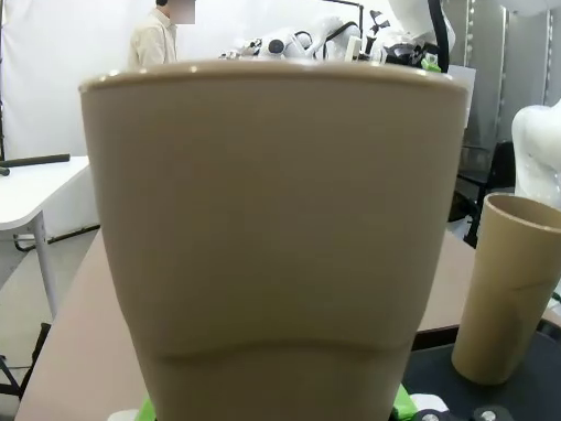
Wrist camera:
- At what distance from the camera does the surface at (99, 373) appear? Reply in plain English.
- The surface at (99, 373) appears at a camera distance of 30 centimeters.
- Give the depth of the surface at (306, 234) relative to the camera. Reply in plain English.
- The surface at (306, 234) has a depth from the camera of 6 centimeters.
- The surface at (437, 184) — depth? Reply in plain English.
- The estimated depth of the surface at (437, 184) from the camera is 6 centimeters.
